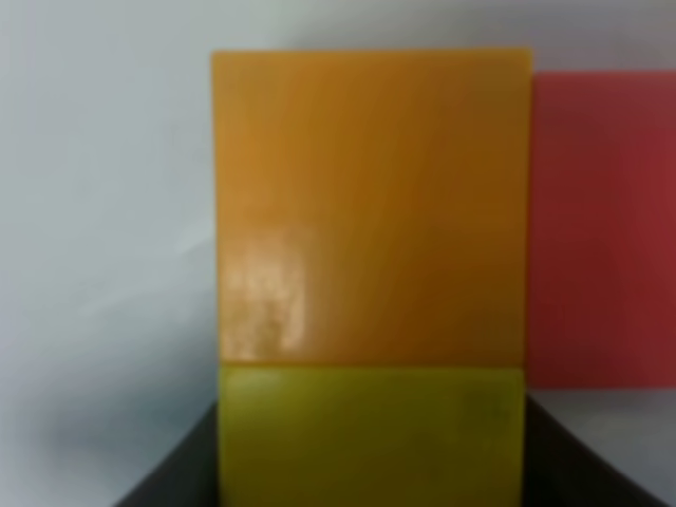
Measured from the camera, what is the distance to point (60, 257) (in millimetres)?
126

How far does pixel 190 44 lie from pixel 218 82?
0.109 feet

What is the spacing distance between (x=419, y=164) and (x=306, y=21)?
43 mm

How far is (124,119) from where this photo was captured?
12.1 cm

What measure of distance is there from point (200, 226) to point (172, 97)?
0.025m

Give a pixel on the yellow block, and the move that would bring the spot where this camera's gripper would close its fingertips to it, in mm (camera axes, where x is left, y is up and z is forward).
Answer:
(370, 433), offset (-1, 4, -23)

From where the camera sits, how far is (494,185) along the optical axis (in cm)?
9.2

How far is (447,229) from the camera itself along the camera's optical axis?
9.3 cm

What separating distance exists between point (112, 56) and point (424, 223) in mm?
69

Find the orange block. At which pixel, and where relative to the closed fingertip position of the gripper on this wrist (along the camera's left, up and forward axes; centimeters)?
(370, 211), offset (0.0, 3.7, -2.6)

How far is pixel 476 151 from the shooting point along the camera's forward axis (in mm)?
91

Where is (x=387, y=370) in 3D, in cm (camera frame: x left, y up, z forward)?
(-0.8, -1.7, 9.6)

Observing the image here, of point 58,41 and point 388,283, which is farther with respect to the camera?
point 58,41

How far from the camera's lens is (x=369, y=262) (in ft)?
0.310

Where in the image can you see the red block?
[602,226]

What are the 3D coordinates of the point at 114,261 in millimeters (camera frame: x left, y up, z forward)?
(43, -1, 125)

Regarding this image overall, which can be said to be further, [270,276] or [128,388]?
[128,388]

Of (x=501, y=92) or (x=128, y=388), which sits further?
(x=128, y=388)

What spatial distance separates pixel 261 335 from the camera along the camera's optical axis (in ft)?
0.316

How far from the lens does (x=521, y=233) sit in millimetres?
93
